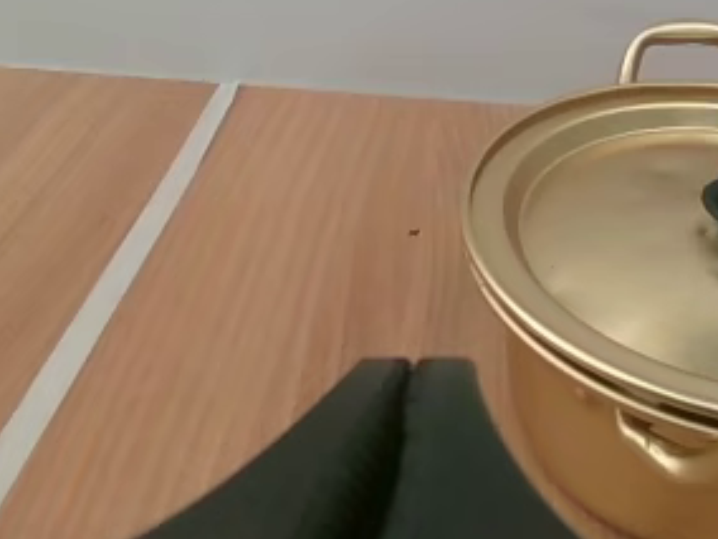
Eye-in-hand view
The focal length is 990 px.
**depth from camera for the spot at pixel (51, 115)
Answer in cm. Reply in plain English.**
Along the camera's viewing axis, the spot at pixel (51, 115) is 47.8 cm out.

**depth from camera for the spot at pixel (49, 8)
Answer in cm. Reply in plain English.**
Along the camera's viewing axis, the spot at pixel (49, 8) is 49.8 cm out.

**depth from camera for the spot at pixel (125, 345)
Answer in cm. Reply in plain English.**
Along the camera's viewing axis, the spot at pixel (125, 345) is 34.6 cm out.

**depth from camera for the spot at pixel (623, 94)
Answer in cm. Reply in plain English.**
Along the camera's viewing axis, the spot at pixel (623, 94) is 32.5 cm out.

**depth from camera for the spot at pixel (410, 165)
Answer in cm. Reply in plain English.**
Along the camera's viewing axis, the spot at pixel (410, 165) is 43.7 cm out.

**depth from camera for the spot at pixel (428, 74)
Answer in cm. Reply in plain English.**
Along the camera's viewing axis, the spot at pixel (428, 74) is 48.2 cm out.

